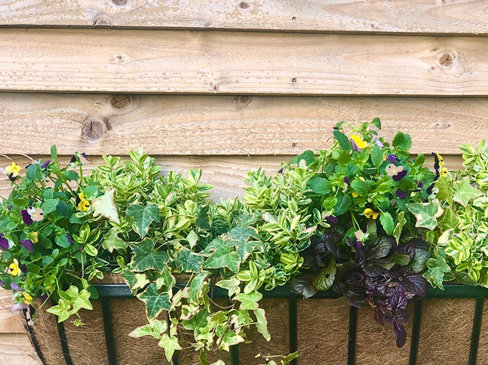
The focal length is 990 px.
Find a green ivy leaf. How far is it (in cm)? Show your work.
Pixel: (147, 257)
Opposite edges: (131, 249), (167, 263)
Size in the image = √((167 − 131)² + (263 − 249)²) = 39 px
True size ≈ 4.8 cm
Depth = focal length × true size ÷ size in the image = 990 × 4.8 ÷ 39 = 121.8 cm
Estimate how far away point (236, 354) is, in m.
1.282
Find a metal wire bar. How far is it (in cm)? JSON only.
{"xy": [112, 347], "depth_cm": 128.0}
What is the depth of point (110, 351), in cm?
128.0
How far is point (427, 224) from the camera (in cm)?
123.1
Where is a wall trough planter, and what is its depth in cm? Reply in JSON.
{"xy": [335, 347], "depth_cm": 129.5}
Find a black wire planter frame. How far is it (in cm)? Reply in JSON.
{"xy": [350, 346], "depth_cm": 129.1}
